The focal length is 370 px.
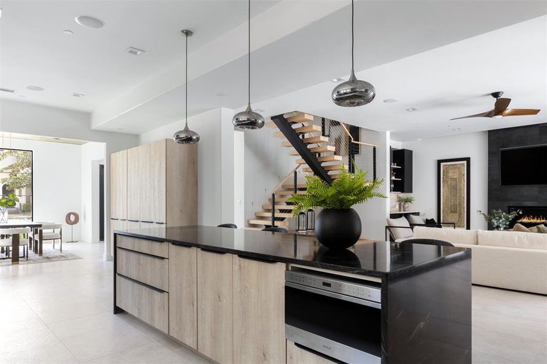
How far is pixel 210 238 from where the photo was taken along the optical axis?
9.69 feet

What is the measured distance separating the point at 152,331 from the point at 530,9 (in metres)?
4.00

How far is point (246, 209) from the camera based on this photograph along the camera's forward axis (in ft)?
29.9

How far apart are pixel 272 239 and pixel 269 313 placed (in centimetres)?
86

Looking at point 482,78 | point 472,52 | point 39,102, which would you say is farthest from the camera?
point 39,102

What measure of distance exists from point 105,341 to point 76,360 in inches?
13.9

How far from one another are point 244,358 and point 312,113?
5.72 meters

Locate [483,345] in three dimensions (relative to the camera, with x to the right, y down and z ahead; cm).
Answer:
(172, 134, 298)

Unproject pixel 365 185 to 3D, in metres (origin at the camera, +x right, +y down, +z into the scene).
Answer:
(0.59, 0.03, 2.35)

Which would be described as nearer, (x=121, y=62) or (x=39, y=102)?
(x=121, y=62)

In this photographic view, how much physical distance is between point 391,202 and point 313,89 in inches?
225

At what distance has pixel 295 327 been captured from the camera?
6.40ft

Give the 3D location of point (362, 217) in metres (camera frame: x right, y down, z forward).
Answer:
(2.29, 0.91, 9.35)

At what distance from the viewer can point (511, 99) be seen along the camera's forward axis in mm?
6141

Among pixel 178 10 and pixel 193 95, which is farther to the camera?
pixel 193 95

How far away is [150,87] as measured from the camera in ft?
17.5

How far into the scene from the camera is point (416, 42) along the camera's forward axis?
3.17m

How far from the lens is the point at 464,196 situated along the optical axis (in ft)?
31.4

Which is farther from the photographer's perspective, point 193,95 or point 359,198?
point 193,95

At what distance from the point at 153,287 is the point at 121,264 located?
0.74 meters

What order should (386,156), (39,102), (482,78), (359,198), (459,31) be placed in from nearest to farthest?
(359,198) < (459,31) < (482,78) < (39,102) < (386,156)

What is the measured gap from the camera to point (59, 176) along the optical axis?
33.9 ft

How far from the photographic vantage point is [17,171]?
31.7 ft
